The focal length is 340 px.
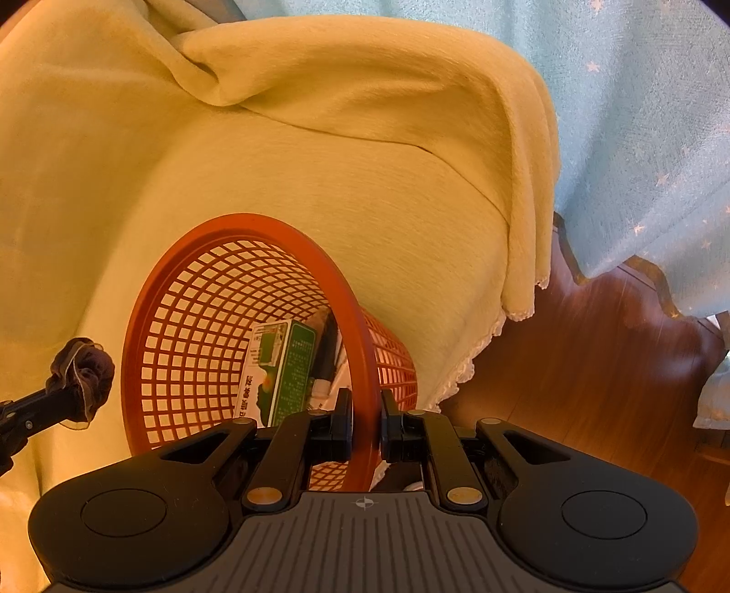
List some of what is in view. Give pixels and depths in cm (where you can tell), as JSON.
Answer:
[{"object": "wooden floor", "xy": [593, 365], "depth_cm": 62.7}, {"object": "white cap", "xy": [321, 387]}]

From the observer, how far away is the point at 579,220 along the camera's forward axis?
51.8 cm

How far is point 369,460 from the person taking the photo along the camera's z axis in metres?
0.11

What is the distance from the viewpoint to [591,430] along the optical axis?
1.987ft

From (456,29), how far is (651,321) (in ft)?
2.48

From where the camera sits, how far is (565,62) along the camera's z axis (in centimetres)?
28.2

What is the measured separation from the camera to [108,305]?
0.47 meters

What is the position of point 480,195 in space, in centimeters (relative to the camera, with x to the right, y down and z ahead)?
(12.6, -13.5, 35.9)

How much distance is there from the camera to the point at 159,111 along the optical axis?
407 millimetres

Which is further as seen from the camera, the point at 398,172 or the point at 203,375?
the point at 398,172

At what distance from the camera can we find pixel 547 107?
0.26 meters

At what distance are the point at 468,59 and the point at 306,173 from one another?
0.26 m

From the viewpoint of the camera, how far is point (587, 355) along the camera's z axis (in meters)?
0.63

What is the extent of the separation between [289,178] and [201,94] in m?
0.26

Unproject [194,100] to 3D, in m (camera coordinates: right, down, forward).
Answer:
(-0.309, -0.370, 0.442)

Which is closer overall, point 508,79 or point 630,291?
point 508,79

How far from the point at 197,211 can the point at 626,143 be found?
61.3 cm

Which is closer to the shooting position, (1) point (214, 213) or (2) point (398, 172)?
(2) point (398, 172)
